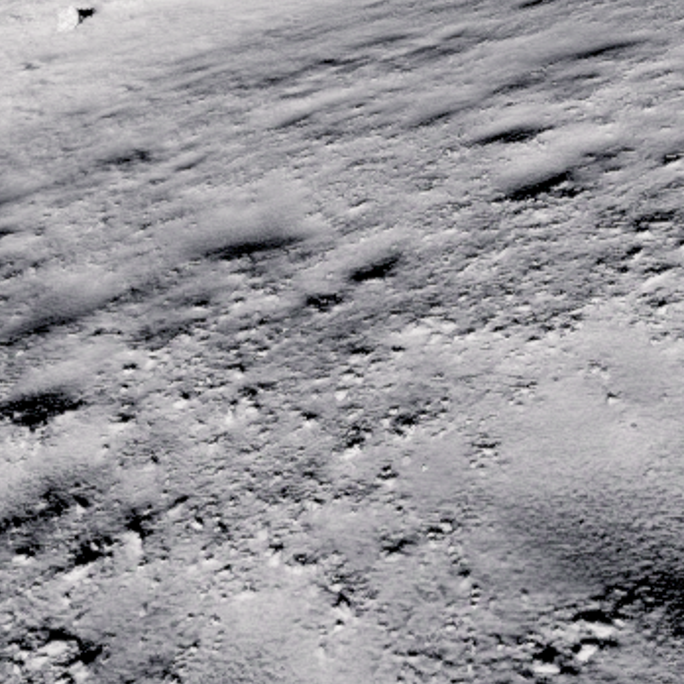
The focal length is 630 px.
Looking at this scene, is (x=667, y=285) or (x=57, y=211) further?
(x=57, y=211)

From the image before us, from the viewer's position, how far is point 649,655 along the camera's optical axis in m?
1.92

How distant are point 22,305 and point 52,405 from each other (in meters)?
1.84

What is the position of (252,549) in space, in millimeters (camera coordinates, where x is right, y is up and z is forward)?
(-368, -860, 2730)

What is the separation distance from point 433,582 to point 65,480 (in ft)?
7.05

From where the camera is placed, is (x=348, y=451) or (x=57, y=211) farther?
(x=57, y=211)

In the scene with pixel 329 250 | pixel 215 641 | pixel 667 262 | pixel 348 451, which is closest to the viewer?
pixel 215 641

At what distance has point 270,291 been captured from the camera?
4.45m

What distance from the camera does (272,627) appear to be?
242cm

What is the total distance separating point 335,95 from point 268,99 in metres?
1.20

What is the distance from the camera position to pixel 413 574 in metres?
2.39

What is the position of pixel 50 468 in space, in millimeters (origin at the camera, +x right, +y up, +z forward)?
(-1597, -683, 3624)

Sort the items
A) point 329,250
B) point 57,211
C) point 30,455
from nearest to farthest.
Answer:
point 30,455 → point 329,250 → point 57,211

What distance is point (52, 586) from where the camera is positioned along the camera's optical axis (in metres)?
2.94

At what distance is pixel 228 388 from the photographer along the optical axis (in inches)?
146

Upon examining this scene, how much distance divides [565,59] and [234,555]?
588 cm

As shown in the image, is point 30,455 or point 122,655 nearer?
point 122,655

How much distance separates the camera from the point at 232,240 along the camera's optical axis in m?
5.35

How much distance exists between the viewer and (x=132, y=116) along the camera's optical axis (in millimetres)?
10022

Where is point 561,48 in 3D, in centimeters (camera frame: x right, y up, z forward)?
(241, 324, 659)

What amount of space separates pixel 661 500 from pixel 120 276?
4553 millimetres

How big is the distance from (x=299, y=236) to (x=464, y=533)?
309cm

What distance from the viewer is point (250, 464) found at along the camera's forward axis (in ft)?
10.3
